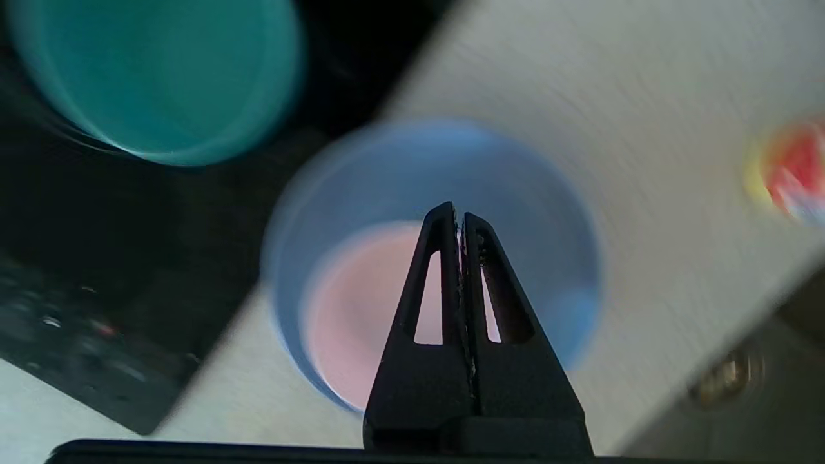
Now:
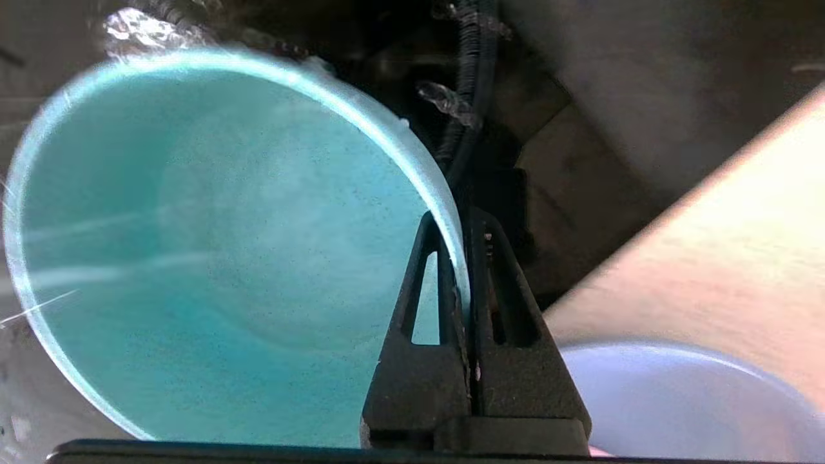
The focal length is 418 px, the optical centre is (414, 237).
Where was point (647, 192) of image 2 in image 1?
[412, 51]
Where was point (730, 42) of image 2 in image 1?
out of view
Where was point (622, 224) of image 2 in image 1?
[402, 74]
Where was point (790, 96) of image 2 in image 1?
out of view
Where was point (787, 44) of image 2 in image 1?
out of view
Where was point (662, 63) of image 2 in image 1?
out of view
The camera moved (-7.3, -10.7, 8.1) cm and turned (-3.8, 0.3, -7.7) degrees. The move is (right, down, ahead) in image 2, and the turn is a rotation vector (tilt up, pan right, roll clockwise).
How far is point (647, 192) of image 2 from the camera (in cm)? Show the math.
Match in image 1: (412, 51)
Lens distortion: small
With the camera's turn undone = (412, 51) rotated by (3.8, -0.3, 7.7) degrees = (437, 18)
Shift in x = 437 - 647 = -210 px
Pixels from centre = 437 - 414 = 23 px
Depth = (focal length * move right - pixels from centre * move ahead) / shift = (418 * (-7.3) - 23 * 8.1) / (-210) = (-3051.4 - 186.3) / (-210) = -3237.7 / (-210) = 15.4 cm
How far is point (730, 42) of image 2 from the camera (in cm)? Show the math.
Match in image 1: out of view, so can't triangulate
Depth by eye ≈ 13.8 cm
